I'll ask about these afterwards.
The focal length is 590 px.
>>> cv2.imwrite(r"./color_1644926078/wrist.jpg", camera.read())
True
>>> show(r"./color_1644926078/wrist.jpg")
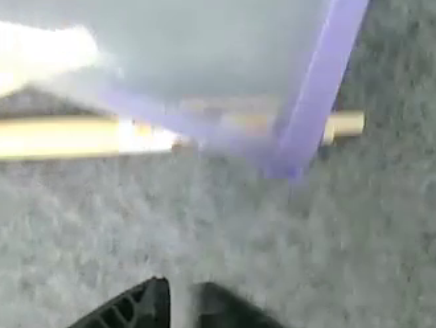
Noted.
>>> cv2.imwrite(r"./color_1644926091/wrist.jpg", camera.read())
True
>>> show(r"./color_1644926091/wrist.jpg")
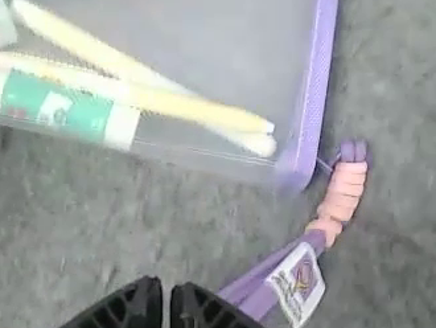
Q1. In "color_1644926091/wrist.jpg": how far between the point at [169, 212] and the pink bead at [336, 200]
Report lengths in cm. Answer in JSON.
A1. {"result_cm": 8.3}

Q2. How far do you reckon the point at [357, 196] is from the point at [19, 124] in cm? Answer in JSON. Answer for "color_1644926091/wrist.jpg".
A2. {"result_cm": 16.6}

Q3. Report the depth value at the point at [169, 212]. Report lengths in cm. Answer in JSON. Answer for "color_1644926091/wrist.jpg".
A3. {"result_cm": 28.6}

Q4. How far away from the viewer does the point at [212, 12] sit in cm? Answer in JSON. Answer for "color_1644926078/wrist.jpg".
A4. {"result_cm": 20.2}

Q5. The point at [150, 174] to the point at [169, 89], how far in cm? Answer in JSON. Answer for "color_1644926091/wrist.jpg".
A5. {"result_cm": 4.3}

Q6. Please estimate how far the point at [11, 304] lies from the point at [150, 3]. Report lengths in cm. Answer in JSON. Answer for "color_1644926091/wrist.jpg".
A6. {"result_cm": 16.1}

